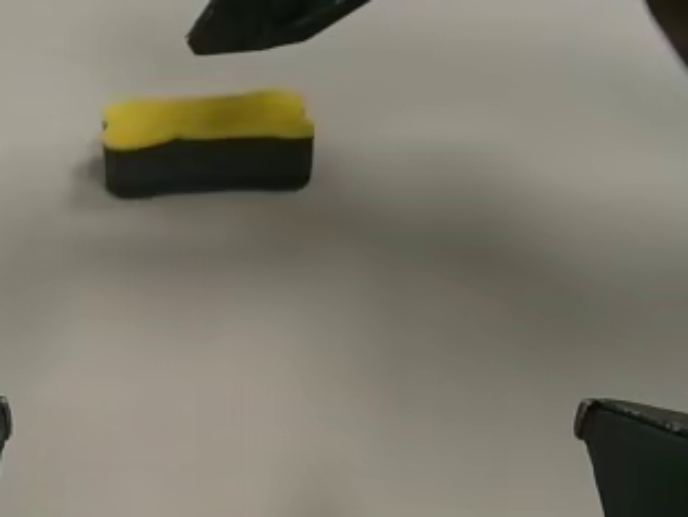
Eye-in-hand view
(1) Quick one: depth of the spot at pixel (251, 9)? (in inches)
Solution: ~9.3 inches
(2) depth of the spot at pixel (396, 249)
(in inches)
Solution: ~11.1 inches
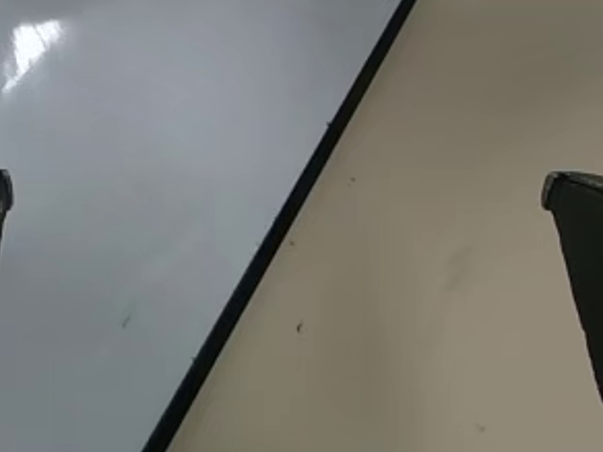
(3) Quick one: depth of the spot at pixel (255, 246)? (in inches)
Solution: ~8.2 inches
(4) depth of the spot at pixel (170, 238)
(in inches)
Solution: ~7.6 inches
